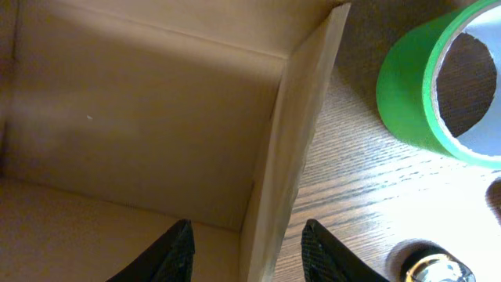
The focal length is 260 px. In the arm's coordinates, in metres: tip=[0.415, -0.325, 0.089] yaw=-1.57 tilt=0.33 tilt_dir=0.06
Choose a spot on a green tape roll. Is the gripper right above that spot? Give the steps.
Green tape roll: at (408, 101)
Going straight down, the gripper lands at: (253, 171)
Gap right in the image: about 0.087 m
Gap up in the image: about 0.050 m
Image right, in the arm's axes = (cos(yaw), sin(yaw)) = (cos(-1.57), sin(-1.57)) = (0.001, -1.000)
Image up, in the arm's axes = (-sin(yaw), cos(yaw)) = (1.000, 0.001)
Move = gap right * image right + gap up * image up = 0.087 * (0.001, -1.000) + 0.050 * (1.000, 0.001) = (0.050, -0.087) m
Target = tip + move = (0.415, -0.325) + (0.050, -0.087) = (0.465, -0.412) m
Distance to move = sqrt(0.050^2 + (-0.087)^2) = 0.100 m
Lined up (within 0.02 m)? 0.100 >= 0.02, so no
